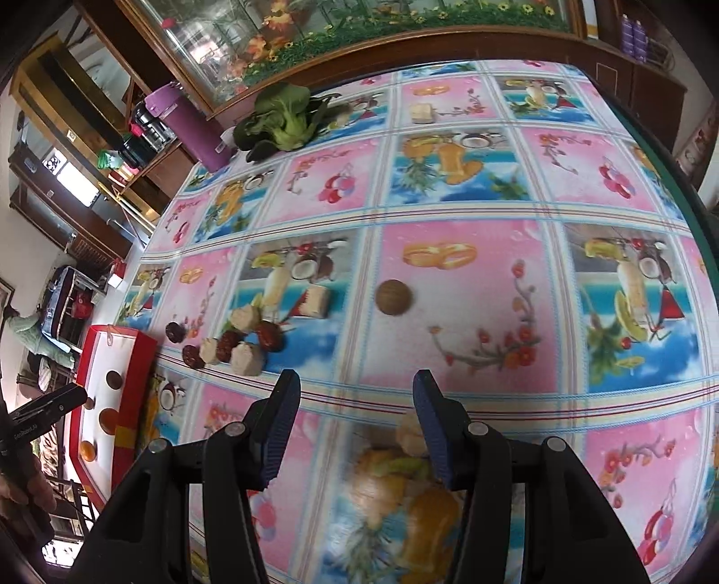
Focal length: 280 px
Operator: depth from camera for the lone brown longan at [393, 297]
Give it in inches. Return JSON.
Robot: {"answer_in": 6.6}
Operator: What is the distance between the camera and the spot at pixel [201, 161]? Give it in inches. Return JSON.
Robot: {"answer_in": 16.9}
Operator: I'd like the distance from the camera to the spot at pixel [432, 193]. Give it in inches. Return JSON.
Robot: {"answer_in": 8.6}
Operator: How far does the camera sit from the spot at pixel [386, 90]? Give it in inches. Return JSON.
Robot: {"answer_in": 13.3}
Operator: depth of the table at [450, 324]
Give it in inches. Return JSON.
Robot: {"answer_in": 6.6}
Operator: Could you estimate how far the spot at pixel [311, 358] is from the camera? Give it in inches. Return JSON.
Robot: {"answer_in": 7.5}
